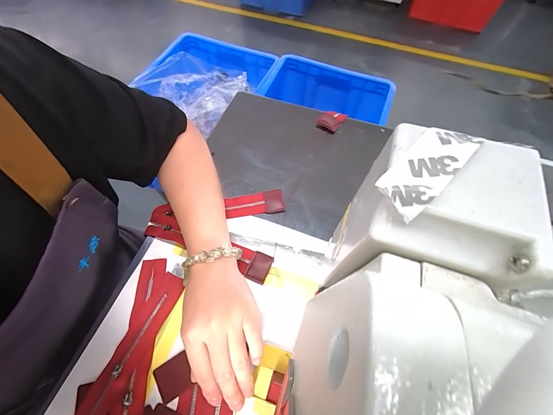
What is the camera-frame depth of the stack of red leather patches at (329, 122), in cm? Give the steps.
Edges: (320, 115), (341, 125)
True span parallel to the image plane ≈ 3.9 cm
Apparent span = sqrt((341 - 320)^2 + (125 - 115)^2) = 23 px
Focal length ≈ 250 px
Depth = focal length * true span / apparent span = 250 * 3.9 / 23 = 42.4 cm
